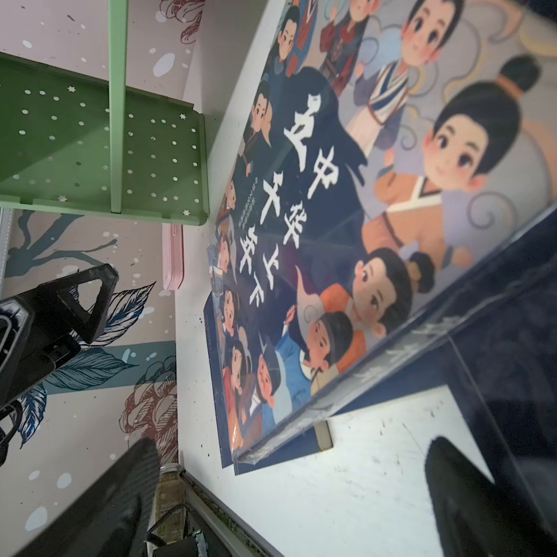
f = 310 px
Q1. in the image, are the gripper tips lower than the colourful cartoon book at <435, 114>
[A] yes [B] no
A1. A

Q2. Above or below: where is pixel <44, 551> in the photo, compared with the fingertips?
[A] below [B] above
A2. A

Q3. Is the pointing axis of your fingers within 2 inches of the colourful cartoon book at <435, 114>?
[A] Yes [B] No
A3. B

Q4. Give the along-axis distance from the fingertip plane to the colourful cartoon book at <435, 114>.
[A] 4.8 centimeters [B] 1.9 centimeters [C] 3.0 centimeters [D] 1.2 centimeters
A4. C

